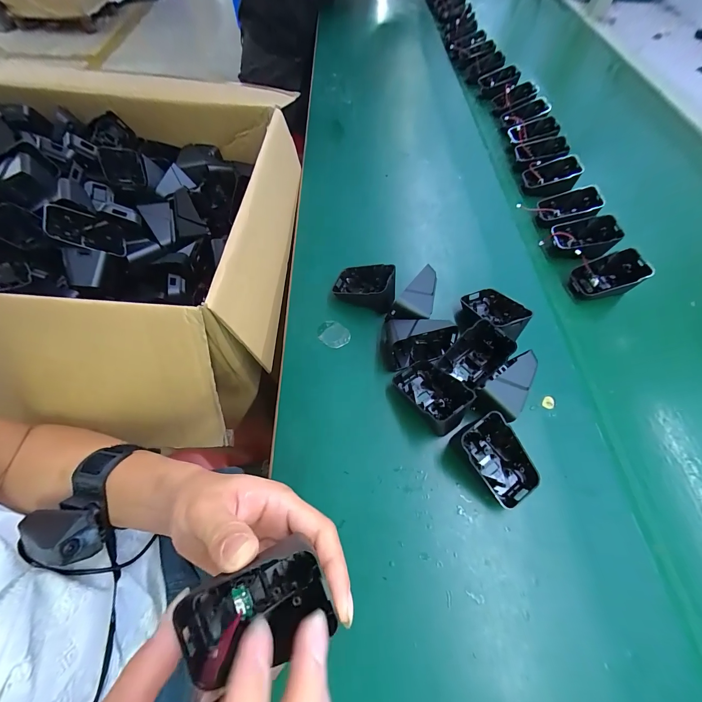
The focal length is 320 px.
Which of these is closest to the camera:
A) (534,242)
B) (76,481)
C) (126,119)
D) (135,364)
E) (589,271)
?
(76,481)

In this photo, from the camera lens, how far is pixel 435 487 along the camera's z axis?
0.27 m

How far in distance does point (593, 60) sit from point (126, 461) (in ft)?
5.02

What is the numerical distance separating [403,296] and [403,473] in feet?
0.54

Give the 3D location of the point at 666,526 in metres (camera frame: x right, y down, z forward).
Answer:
(0.256, 0.142, 0.258)

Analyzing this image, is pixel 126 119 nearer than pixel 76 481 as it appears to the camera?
No

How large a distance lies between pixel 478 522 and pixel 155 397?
32.3 centimetres

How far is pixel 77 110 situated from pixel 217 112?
0.23 m

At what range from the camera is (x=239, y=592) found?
0.529 feet

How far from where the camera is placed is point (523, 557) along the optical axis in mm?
241

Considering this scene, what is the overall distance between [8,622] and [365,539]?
0.858 ft

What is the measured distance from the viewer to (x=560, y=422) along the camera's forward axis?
11.53 inches

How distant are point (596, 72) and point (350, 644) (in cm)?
154.2

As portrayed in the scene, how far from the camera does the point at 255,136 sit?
1.577 ft

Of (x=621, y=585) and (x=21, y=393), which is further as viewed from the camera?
(x=21, y=393)

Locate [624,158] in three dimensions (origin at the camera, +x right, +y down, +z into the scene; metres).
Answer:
(1.000, -0.701, 1.157)

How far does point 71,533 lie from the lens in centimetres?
22.5

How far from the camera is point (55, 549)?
217 mm

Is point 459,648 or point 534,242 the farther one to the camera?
point 534,242

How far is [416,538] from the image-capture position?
250 millimetres

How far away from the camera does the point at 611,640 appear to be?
0.714 ft

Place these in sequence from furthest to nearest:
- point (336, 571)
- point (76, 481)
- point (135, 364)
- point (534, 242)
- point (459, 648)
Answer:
1. point (534, 242)
2. point (135, 364)
3. point (76, 481)
4. point (459, 648)
5. point (336, 571)

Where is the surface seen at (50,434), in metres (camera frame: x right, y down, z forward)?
(-0.289, 0.081, 0.305)
